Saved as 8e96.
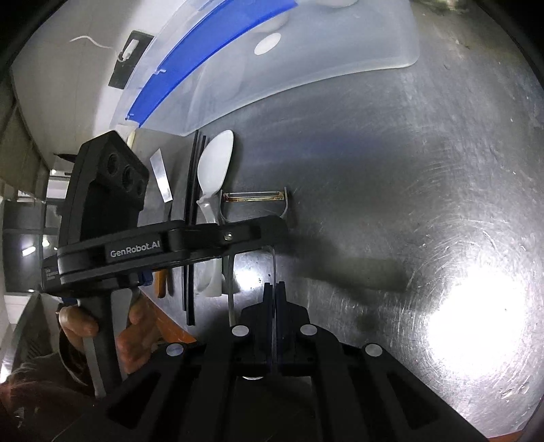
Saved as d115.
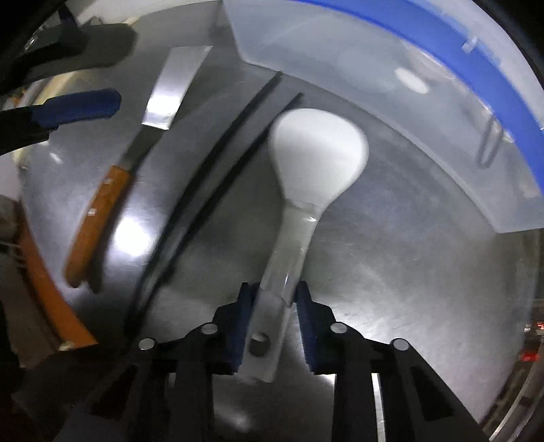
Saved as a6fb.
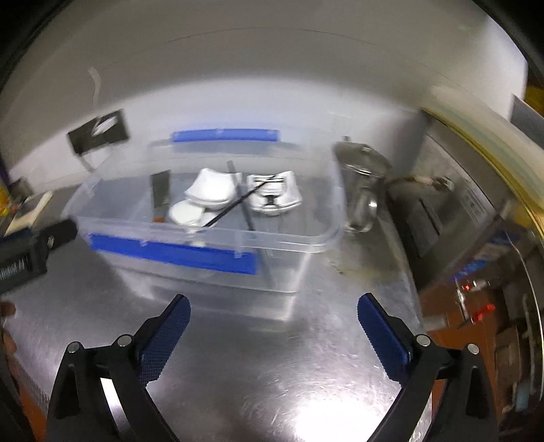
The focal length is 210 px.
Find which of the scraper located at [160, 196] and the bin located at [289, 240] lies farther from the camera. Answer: When the scraper located at [160, 196] and the bin located at [289, 240] are compared by camera distance, the farther is the scraper.
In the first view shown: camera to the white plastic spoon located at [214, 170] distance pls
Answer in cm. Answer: The range from the camera to the white plastic spoon located at [214, 170] is 21.9 centimeters.
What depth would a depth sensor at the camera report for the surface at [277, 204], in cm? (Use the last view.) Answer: From where the picture was taken, the surface at [277, 204] is about 34.2 centimeters away.
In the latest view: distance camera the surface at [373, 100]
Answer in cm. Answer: Relative to the camera, the surface at [373, 100] sits at a depth of 33.2 centimeters.
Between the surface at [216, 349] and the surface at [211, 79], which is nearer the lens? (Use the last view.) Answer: Comparing the surface at [211, 79] and the surface at [216, 349], the smaller distance from the camera belongs to the surface at [216, 349].
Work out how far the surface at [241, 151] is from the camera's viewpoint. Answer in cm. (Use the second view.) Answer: The camera is separated from the surface at [241, 151] by 16.8 centimeters.
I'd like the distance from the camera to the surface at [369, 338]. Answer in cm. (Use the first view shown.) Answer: The camera's distance to the surface at [369, 338] comes out to 11.7 centimeters.
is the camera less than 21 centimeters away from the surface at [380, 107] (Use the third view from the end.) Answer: yes
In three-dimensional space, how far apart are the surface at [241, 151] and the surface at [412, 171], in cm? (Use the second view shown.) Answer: Measured in 3D, the distance from the surface at [241, 151] to the surface at [412, 171] is 16.3 centimeters.
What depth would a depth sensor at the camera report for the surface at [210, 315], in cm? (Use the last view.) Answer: The surface at [210, 315] has a depth from the camera of 24.9 centimeters.
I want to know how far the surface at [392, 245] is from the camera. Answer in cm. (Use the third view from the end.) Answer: From where the picture was taken, the surface at [392, 245] is about 11.3 centimeters away.
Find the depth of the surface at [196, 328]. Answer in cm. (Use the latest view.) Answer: The distance between the lens and the surface at [196, 328] is 23.6 centimeters.
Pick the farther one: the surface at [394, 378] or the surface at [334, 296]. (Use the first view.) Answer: Of the surface at [394, 378] and the surface at [334, 296], the more distant from the viewpoint is the surface at [334, 296].
